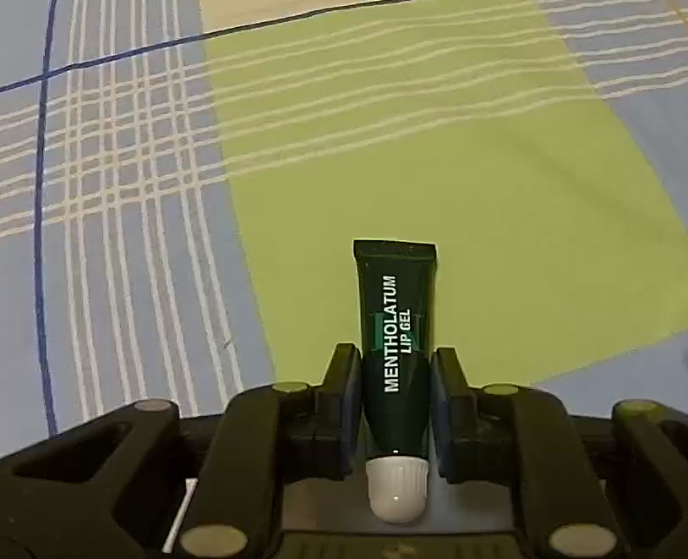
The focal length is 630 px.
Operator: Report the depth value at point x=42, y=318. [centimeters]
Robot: 19.2 cm
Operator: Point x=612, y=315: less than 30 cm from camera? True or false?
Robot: true
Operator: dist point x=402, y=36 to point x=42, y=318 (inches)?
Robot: 6.8 in
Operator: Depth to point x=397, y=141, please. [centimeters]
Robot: 21.8 cm
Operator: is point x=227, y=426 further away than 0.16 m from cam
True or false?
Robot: false
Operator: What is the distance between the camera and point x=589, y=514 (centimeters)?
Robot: 6.6 cm
